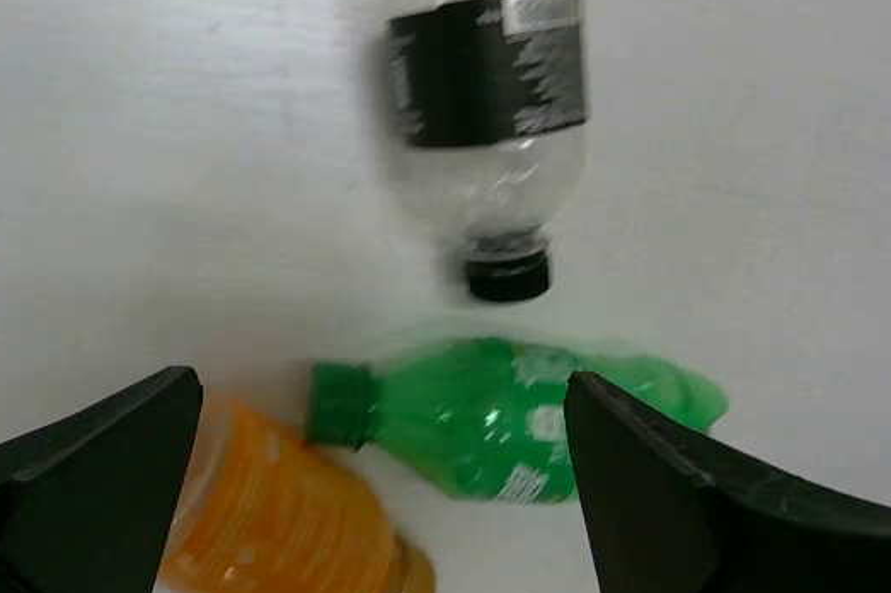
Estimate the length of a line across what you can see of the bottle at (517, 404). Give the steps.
Physical span ≈ 5.5 cm
Endpoints: (512, 499), (521, 343)
Apparent span = sqrt((521 - 512)^2 + (499 - 343)^2) = 156 px
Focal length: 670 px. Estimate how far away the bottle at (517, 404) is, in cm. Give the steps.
Distance = focal length * physical span / apparent span = 670 * 5.5 / 156 = 23.6 cm
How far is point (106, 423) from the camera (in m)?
0.105
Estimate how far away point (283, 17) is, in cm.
23.6
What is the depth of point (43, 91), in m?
0.223
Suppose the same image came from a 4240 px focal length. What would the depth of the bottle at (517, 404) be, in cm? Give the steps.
Distance = focal length * physical span / apparent span = 4240 * 5.5 / 156 = 149.5 cm
